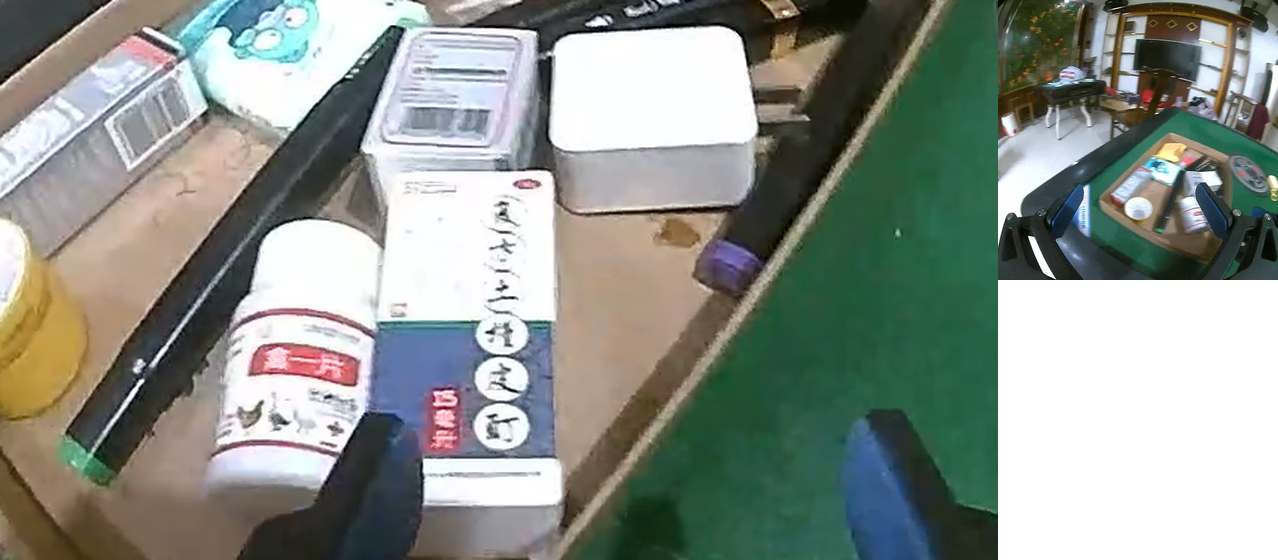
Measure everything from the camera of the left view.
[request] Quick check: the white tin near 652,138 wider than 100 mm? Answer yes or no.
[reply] no
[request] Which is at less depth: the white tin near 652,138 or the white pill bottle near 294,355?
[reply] the white pill bottle
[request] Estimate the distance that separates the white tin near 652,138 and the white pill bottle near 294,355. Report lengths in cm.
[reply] 9.8 cm
